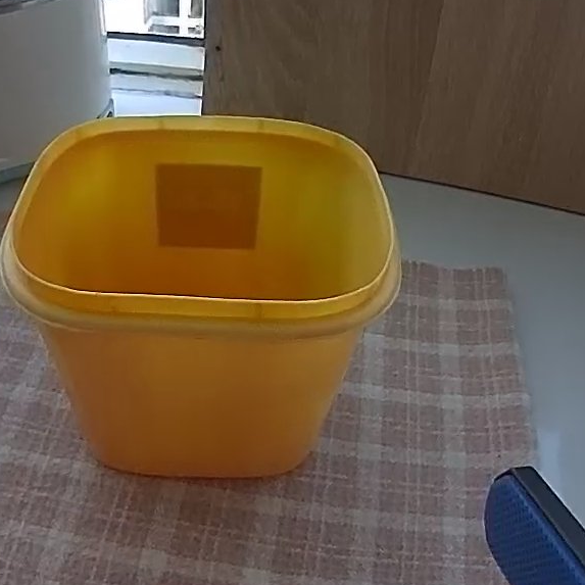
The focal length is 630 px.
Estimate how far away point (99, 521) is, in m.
0.30
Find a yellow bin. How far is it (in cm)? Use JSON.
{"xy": [201, 273], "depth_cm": 31.4}
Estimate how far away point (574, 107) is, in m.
0.42
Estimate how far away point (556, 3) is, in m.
0.37
